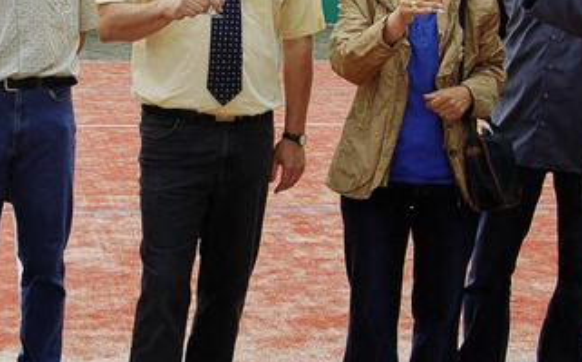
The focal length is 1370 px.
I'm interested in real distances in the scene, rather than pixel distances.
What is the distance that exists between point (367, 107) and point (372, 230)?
1.37 feet

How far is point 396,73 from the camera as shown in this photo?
4.57m

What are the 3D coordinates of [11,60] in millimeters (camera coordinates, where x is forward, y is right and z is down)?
(4849, -998, -431)

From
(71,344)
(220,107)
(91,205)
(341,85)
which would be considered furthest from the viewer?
(341,85)

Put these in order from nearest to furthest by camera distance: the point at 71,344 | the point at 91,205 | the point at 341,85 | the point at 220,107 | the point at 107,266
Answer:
1. the point at 220,107
2. the point at 71,344
3. the point at 107,266
4. the point at 91,205
5. the point at 341,85

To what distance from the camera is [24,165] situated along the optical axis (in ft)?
16.2

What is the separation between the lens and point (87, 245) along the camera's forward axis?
781cm

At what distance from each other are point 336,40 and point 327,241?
361 centimetres

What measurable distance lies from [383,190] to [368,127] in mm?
219

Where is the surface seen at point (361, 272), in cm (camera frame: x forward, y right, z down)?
(469, 24, 31)

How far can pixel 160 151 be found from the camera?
176 inches

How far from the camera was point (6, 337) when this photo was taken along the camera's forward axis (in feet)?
19.9

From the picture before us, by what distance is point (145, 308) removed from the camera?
454 centimetres

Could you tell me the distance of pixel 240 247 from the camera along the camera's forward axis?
4.65 meters

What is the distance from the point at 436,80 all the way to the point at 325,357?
1792mm

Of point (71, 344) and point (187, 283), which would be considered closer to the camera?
point (187, 283)

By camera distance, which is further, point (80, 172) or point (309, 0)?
point (80, 172)

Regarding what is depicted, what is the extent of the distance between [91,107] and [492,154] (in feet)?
29.7

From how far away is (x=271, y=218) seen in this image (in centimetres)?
871

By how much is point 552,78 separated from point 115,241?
3.54 m

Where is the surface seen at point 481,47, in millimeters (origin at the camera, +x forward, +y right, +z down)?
(4667, 645, -452)

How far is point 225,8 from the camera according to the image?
451cm

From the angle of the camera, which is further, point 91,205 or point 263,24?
point 91,205
